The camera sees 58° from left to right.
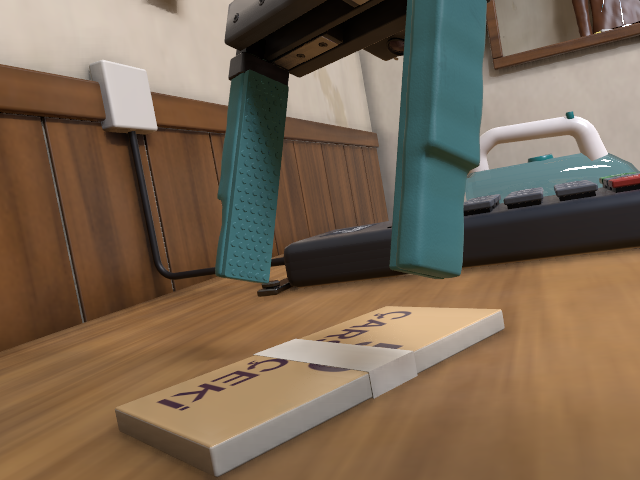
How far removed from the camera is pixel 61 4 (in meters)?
0.56

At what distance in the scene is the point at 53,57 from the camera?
0.54 metres

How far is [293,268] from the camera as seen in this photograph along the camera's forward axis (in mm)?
488

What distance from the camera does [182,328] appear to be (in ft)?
1.32

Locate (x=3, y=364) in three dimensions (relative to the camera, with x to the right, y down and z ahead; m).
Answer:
(-0.214, 0.084, 0.387)

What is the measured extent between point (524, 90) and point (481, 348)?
1.30m

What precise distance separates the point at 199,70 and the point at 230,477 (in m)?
0.70

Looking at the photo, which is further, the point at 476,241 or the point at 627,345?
the point at 476,241

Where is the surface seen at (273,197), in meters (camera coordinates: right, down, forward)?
(-0.022, -0.020, 0.271)

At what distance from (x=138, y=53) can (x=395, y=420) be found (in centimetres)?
60.1

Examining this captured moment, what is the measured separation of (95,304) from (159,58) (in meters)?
0.32

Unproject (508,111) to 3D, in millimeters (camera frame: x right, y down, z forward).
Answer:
(463, -316, 1405)

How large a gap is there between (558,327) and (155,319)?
0.33m

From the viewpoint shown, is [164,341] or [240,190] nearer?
[240,190]

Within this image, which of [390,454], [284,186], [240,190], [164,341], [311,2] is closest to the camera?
[390,454]

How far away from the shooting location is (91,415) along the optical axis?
0.774ft

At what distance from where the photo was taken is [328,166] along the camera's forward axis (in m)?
1.17

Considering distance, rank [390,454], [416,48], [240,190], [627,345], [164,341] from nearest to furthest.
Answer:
[390,454]
[416,48]
[627,345]
[240,190]
[164,341]

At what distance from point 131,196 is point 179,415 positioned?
0.46 m

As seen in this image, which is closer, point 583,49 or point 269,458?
point 269,458

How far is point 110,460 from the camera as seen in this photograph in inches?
7.24

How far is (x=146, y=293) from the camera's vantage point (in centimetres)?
60.8

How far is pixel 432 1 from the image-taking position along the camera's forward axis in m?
0.18
